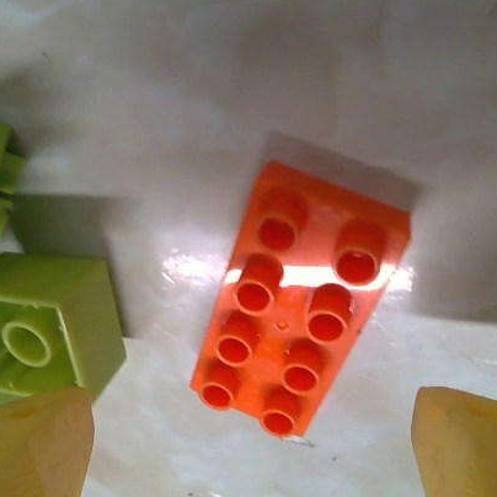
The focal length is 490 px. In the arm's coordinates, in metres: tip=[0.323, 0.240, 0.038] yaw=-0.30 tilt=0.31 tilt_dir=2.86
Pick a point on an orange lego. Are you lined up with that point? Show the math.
Orange lego: at (319, 247)
Where the gripper would land: (278, 347)
Gap right in the picture ≈ 0.007 m
Gap up in the picture ≈ 0.027 m
Picture right, in the arm's axes = (cos(yaw), sin(yaw)) = (cos(-0.30), sin(-0.30)) = (0.955, -0.296)
Picture up, in the arm's axes = (-sin(yaw), cos(yaw)) = (0.296, 0.955)
Move = gap right · picture right + gap up · picture up = 0.007 · (0.955, -0.296) + 0.027 · (0.296, 0.955) = (0.015, 0.024) m
New position = tip + move = (0.323, 0.240) + (0.015, 0.024) = (0.338, 0.264) m
Length of the move = √(0.015² + 0.024²) = 0.028 m
Lined up (within 0.02 m)? 0.028 ≥ 0.02, so no
